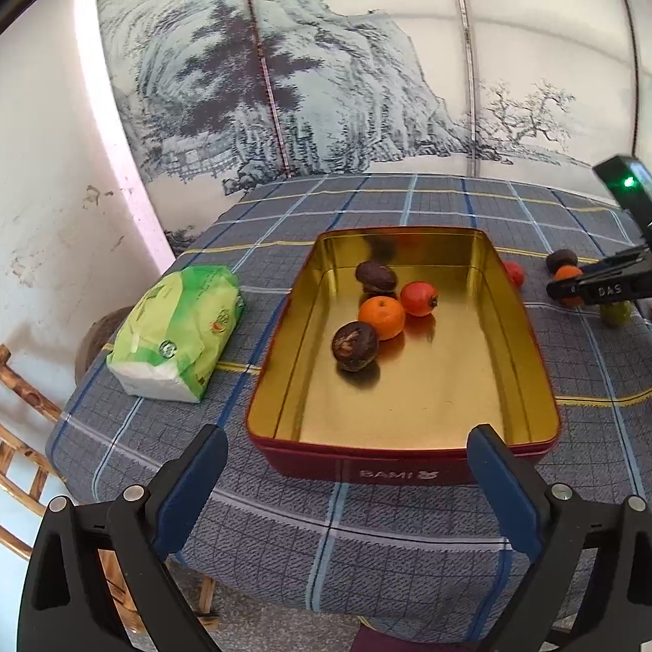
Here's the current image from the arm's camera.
If both sat the same distance from one lamp, which of the green tissue pack at <169, 345> or the dark brown fruit at <353, 345> would cast the larger shadow? Answer in JSON.

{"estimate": "the green tissue pack"}

Starting above the dark brown fruit at <353, 345>, does the gripper need to move left in the image to reach the green tissue pack at <169, 345>? Answer in JSON.

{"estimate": "yes"}

Would it be wrong to call the green tissue pack at <169, 345> the larger one compared with the dark brown fruit at <353, 345>? Answer in JSON.

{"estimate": "no"}

If the picture were gradually cropped from its right side, which of the dark brown fruit at <353, 345> or the green tissue pack at <169, 345> would survive longer? Answer in JSON.

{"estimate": "the green tissue pack"}

